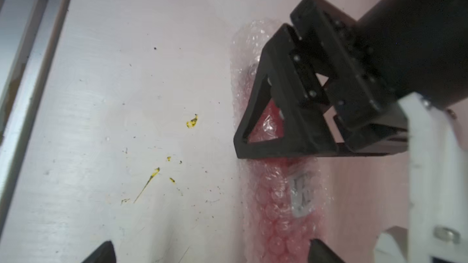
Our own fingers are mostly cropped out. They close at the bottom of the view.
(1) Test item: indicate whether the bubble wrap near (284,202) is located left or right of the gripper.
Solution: right
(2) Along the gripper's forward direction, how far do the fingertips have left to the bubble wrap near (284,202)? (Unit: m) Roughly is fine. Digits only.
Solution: 0.05
